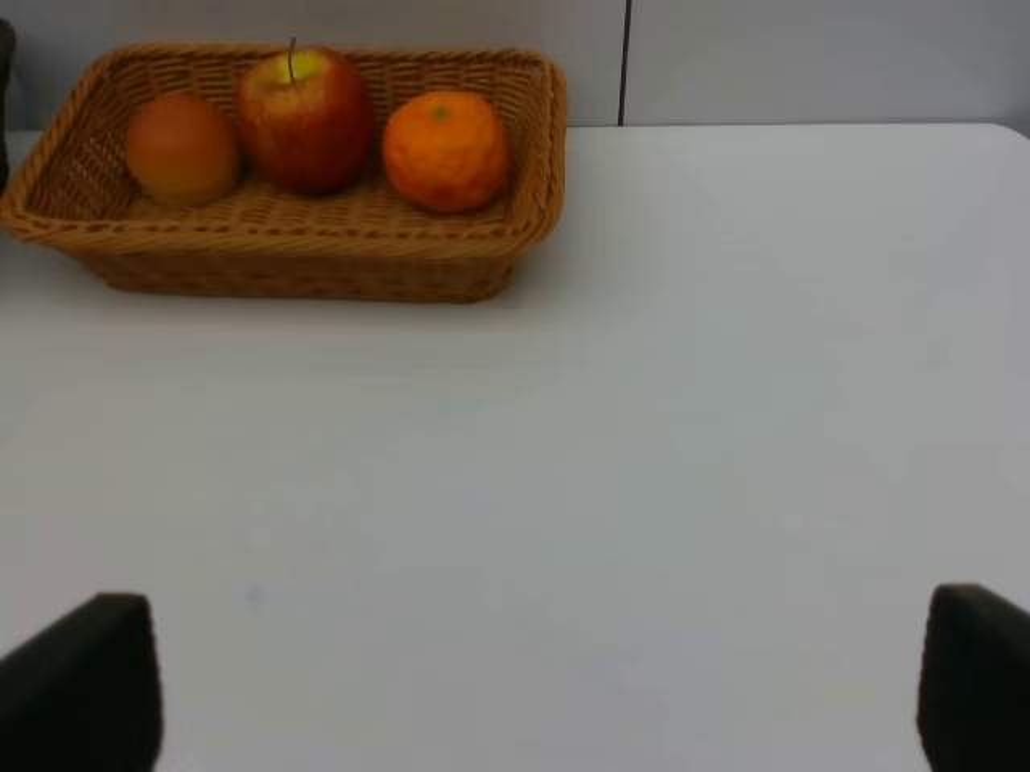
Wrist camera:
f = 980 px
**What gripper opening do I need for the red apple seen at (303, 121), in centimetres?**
7.9

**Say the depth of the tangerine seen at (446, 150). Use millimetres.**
567

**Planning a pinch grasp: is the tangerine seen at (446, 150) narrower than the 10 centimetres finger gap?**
Yep

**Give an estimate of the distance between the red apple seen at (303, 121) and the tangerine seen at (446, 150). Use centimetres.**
8.5

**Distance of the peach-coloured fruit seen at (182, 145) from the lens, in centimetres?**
58.1

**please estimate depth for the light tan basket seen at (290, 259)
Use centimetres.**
52.4

